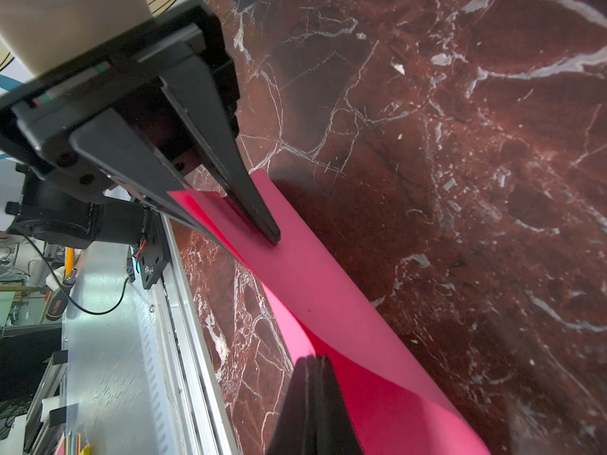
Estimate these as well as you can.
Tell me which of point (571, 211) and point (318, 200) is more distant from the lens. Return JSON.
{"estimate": "point (318, 200)"}
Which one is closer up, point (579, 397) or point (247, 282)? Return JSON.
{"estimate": "point (579, 397)"}
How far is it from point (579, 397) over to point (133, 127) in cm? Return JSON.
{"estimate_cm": 20.7}
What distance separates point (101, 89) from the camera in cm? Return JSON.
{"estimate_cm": 10.5}
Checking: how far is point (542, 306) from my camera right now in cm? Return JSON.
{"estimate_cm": 11.0}
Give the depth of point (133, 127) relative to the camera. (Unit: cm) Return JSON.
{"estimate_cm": 10.6}
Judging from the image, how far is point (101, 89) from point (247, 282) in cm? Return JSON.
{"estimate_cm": 17.7}
